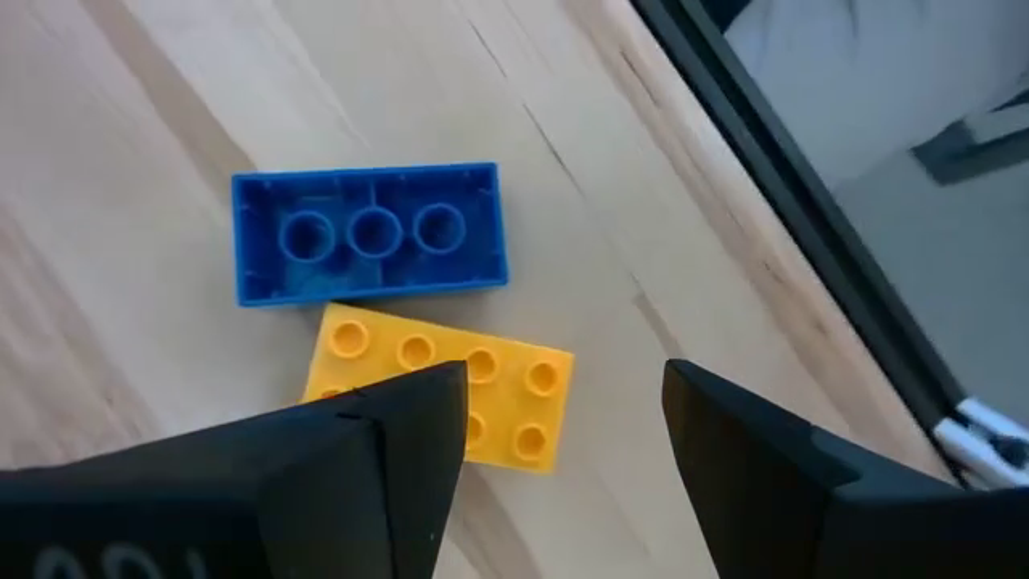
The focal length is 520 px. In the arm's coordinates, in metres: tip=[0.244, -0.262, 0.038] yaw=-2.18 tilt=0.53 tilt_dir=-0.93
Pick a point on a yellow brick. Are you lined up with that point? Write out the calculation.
Yellow brick: pixel (481, 386)
Going straight down, the gripper lands at: (546, 383)
Error right in the picture ≈ -0.015 m
Error up in the picture ≈ -0.001 m
Picture right, in the arm's axes = (cos(yaw), sin(yaw)) = (cos(-2.18), sin(-2.18)) = (-0.572, -0.820)
Picture up, in the arm's axes = (-sin(yaw), cos(yaw)) = (0.820, -0.572)
Move = error right × picture right + error up × picture up = -0.015 × (-0.572, -0.820) + (-0.001) × (0.820, -0.572) = (0.008, 0.013) m
Goal = tip + move = (0.244, -0.262) + (0.008, 0.013) = (0.252, -0.249) m
Length of the move = √(0.008² + 0.013²) = 0.015 m
Lined up (within 0.02 m)? 0.015 < 0.02, so yes
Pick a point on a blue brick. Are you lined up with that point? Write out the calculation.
Blue brick: pixel (370, 234)
Going straight down, the gripper lands at: (546, 383)
Error right in the picture ≈ -0.044 m
Error up in the picture ≈ 0.037 m
Picture right, in the arm's axes = (cos(yaw), sin(yaw)) = (cos(-2.18), sin(-2.18)) = (-0.572, -0.820)
Picture up, in the arm's axes = (-sin(yaw), cos(yaw)) = (0.820, -0.572)
Move = error right × picture right + error up × picture up = -0.044 × (-0.572, -0.820) + 0.037 × (0.820, -0.572) = (0.056, 0.015) m
Goal = tip + move = (0.244, -0.262) + (0.056, 0.015) = (0.300, -0.247) m
Length of the move = √(0.056² + 0.015²) = 0.058 m
Lined up (within 0.02 m)? 0.058 ≥ 0.02, so no
